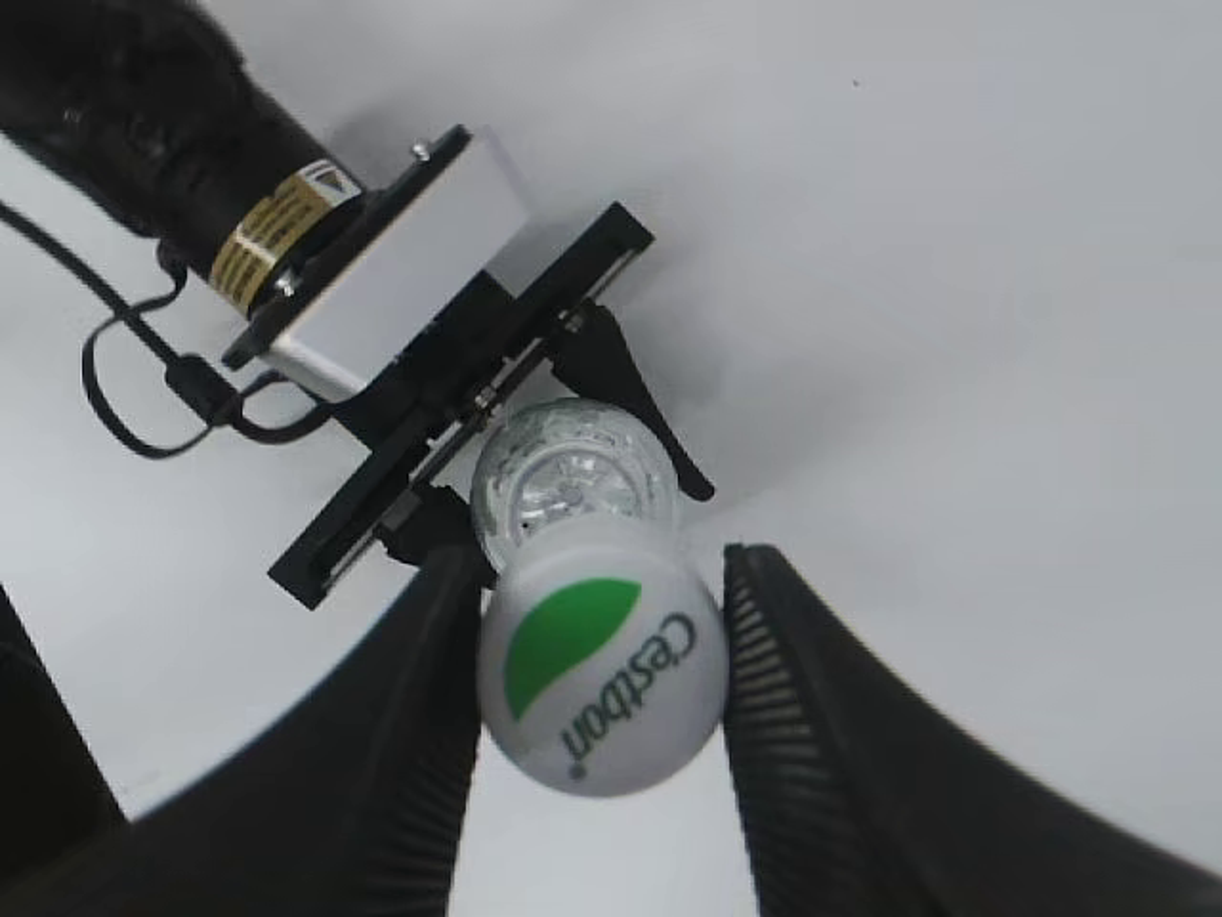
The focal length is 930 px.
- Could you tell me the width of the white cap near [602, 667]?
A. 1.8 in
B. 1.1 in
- B
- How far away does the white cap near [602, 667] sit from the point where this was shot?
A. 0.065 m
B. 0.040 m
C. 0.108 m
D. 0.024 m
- C
